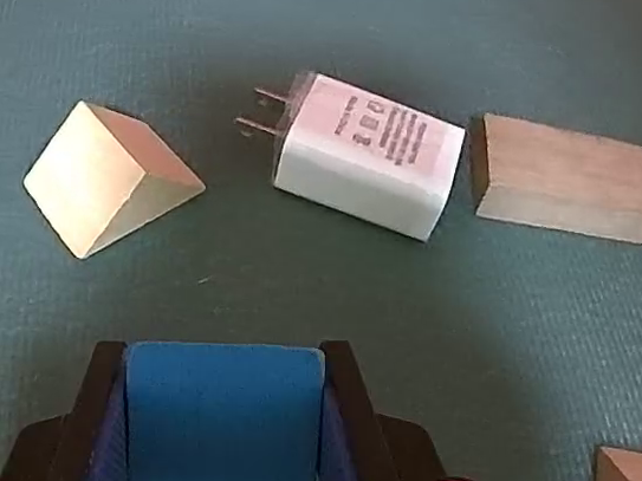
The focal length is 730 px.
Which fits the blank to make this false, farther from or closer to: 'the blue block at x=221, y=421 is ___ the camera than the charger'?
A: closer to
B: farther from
B: farther from
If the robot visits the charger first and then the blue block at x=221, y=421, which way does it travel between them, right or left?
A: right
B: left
B: left
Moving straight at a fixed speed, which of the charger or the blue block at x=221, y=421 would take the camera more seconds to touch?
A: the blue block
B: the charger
B: the charger
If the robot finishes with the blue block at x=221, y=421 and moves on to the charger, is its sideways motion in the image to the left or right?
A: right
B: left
A: right
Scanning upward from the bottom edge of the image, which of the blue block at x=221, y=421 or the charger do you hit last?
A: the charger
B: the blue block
A: the charger
